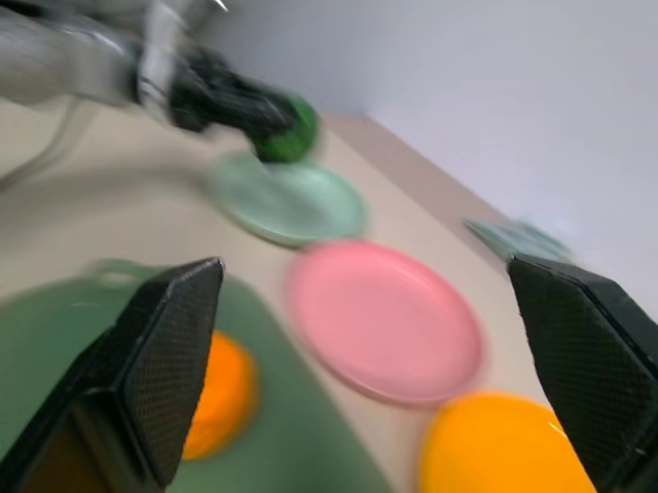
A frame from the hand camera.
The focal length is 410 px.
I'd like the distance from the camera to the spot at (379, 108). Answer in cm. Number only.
82.4

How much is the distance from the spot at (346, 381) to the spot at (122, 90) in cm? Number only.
29.3

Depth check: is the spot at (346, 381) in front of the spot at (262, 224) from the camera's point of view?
yes

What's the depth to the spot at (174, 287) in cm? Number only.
7.5

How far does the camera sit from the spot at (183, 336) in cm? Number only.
7.6

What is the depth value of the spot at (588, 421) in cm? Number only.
7.1

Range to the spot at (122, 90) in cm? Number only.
32.4

